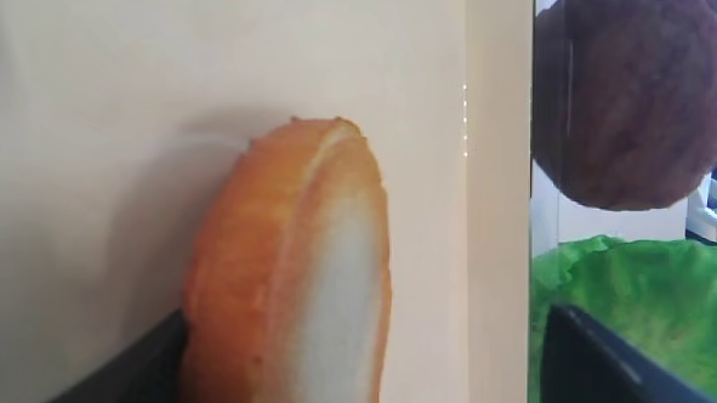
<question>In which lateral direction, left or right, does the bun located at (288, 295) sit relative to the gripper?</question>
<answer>left</answer>
